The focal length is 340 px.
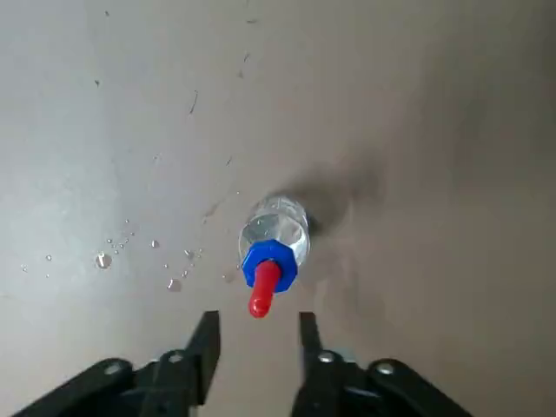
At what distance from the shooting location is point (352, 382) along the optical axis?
0.101m

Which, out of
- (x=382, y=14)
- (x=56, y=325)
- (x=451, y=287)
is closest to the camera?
(x=382, y=14)

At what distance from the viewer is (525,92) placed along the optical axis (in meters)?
0.286

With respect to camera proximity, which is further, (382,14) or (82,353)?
(82,353)

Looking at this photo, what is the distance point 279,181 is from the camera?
31.1 cm

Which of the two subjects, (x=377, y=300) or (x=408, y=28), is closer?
(x=408, y=28)

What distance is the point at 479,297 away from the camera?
33.7cm

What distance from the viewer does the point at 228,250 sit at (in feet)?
1.081

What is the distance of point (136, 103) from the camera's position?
0.295 m

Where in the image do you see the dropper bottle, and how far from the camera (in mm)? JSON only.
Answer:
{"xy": [274, 244], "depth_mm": 218}

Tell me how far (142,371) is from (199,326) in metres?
0.027

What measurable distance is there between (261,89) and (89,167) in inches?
6.85

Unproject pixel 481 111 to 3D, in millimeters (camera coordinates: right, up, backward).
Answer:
(177, 86, -291)

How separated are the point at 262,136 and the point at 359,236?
0.131 metres

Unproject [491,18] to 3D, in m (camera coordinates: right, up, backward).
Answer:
(0.173, 0.156, -0.272)

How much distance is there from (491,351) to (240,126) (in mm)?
347

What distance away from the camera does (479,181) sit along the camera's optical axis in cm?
30.6

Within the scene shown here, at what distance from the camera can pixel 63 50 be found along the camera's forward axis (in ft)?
0.936
